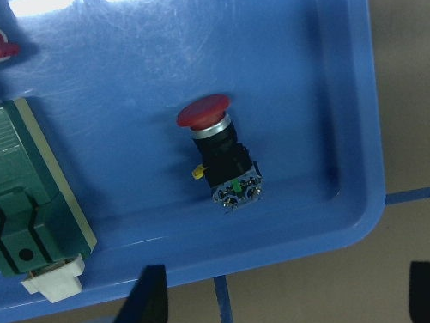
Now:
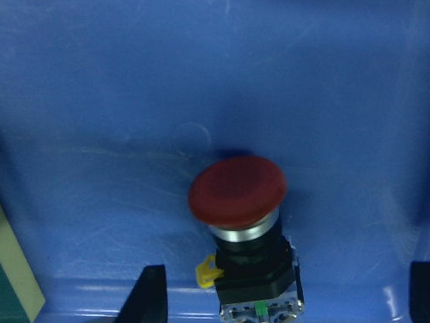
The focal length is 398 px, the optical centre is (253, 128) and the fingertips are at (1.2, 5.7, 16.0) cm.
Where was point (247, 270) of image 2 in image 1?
[221, 158]
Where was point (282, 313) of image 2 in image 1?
[250, 187]
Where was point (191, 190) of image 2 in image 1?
[177, 117]
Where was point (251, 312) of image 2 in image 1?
[231, 191]
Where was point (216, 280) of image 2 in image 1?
[204, 171]
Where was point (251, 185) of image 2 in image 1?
[211, 104]
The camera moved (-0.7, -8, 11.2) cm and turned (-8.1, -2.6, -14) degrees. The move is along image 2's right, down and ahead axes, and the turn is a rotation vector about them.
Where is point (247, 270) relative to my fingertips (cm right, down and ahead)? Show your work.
Same point in image 1: (221, 158)
Lens distortion: small
With the camera's turn undone = (221, 158) rotated by (8.1, 2.6, 14) degrees = (240, 96)
Shift in y = 96 − 270 = -174 px
Pixels from centre = 96 − 128 = -32 px
Depth = (focal length × move down − pixels from centre × move ahead) / shift = (398 × (-8) − (-32) × 11.2) / (-174) = (-3184 − (-358.4)) / (-174) = -2825.6 / (-174) = 16.2 cm
Right of the camera = (x − centre x) × depth / focal length = (247 − 253) × 16.2 / 398 = -0.2 cm
Down from the camera = (y − centre y) × depth / focal length = (270 − 128) × 16.2 / 398 = 5.8 cm
Offset = (right, down, depth) − fingertips = (-0.2, 5.8, 16.2) − (1.2, 5.7, 16.0) = (-1.4, 0.1, 0.2) cm
Would closing now pinch that exact spot? yes
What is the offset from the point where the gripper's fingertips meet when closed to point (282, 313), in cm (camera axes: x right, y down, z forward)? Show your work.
Same point in image 1: (250, 187)
Lens distortion: small
With the camera's turn undone = (250, 187) rotated by (8.1, 2.6, 14) degrees = (261, 131)
Shift in y = 131 − 313 = -182 px
Pixels from centre = 131 − 128 = 3 px
Depth = (focal length × move down − pixels from centre × move ahead) / shift = (398 × (-8) − 3 × 11.2) / (-182) = (-3184 − 33.6) / (-182) = -3217.6 / (-182) = 17.7 cm
Right of the camera = (x − centre x) × depth / focal length = (282 − 253) × 17.7 / 398 = 1.3 cm
Down from the camera = (y − centre y) × depth / focal length = (313 − 128) × 17.7 / 398 = 8.2 cm
Offset = (right, down, depth) − fingertips = (1.3, 8.2, 17.7) − (1.2, 5.7, 16.0) = (0.1, 2.5, 1.7) cm
Would closing now pinch that exact spot? no
